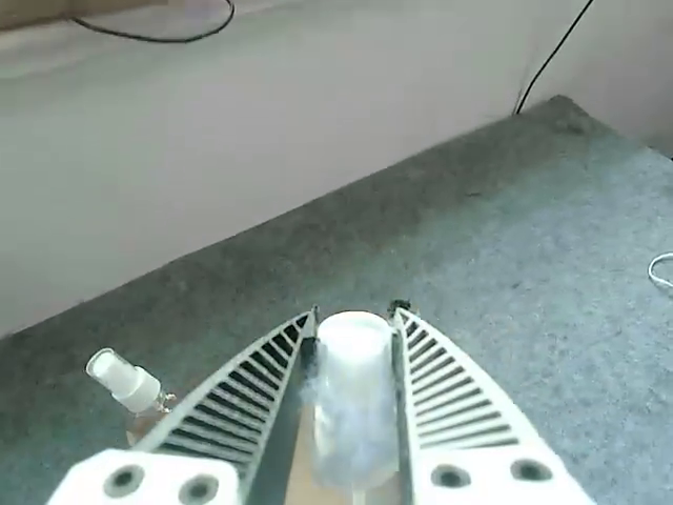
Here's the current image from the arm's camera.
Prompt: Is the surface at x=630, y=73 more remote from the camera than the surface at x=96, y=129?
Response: Yes

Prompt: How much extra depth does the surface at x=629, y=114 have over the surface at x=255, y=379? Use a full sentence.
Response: Behind the surface at x=255, y=379, at a greater camera distance, sits the surface at x=629, y=114, by 73.8 cm.

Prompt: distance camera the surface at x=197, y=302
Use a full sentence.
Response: The surface at x=197, y=302 appears at a camera distance of 47.1 cm.

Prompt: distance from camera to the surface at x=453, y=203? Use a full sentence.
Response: The picture puts the surface at x=453, y=203 at a depth of 55.1 cm.

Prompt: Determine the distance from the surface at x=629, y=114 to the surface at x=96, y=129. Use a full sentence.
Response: The direct distance between the surface at x=629, y=114 and the surface at x=96, y=129 works out to 86.0 cm.

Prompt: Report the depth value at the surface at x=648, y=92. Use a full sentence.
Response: The camera is separated from the surface at x=648, y=92 by 82.9 cm.

